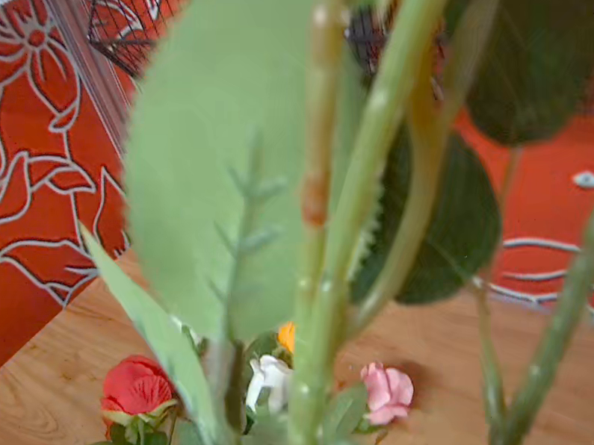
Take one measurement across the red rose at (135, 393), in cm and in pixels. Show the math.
Actual size: about 5.7 cm
Opposite edges: (124, 359), (143, 416)
Apparent size = sqrt((143 - 124)^2 + (416 - 359)^2) = 60 px
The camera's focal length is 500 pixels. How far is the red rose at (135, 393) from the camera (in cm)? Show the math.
Depth = focal length * actual size / apparent size = 500 * 5.7 / 60 = 47.5 cm
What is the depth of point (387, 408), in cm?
43.3
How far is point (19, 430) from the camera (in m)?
0.566
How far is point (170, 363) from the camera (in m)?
0.115
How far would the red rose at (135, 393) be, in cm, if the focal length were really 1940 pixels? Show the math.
Depth = focal length * actual size / apparent size = 1940 * 5.7 / 60 = 184.3 cm
